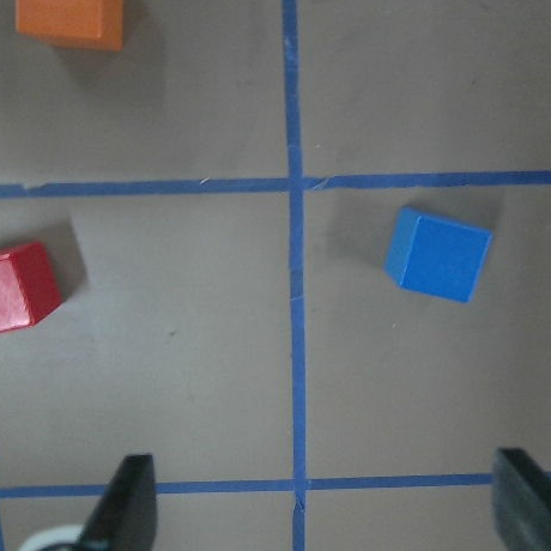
<question>If I exchange the positions of the red block near (4, 290) and the blue block near (437, 252), which way does the red block near (4, 290) travel in this photo, left or right?</question>
<answer>right</answer>
<question>To push the red block near (4, 290) away from the blue block near (437, 252), should I put my hand on the right or left side of the red block near (4, 290), as seen from the camera?</question>
<answer>right</answer>
